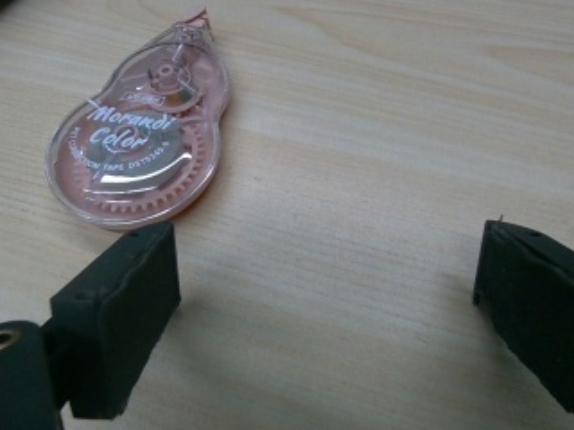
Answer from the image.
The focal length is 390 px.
How far does the camera sit from the spot at pixel column 431, row 29? Reply in plain English.
The spot at pixel column 431, row 29 sits 16.0 cm from the camera.
Estimate the distance that separates the spot at pixel column 228, row 43 and the spot at pixel column 273, row 199. Reply in plain English.
The actual distance between the spot at pixel column 228, row 43 and the spot at pixel column 273, row 199 is close to 7.8 cm.
Is the distance from the camera to the spot at pixel column 228, row 43 smaller than the distance from the camera to the spot at pixel column 52, row 258?
No
Please identify which of the spot at pixel column 510, row 386 and the spot at pixel column 273, row 199 is nearest the camera. Reply in plain English.
Comparing the spot at pixel column 510, row 386 and the spot at pixel column 273, row 199, the smaller distance from the camera belongs to the spot at pixel column 510, row 386.
The spot at pixel column 556, row 199 from the spot at pixel column 510, row 386, distance? Reply in plain English.
The distance of the spot at pixel column 556, row 199 from the spot at pixel column 510, row 386 is about 6.0 cm.
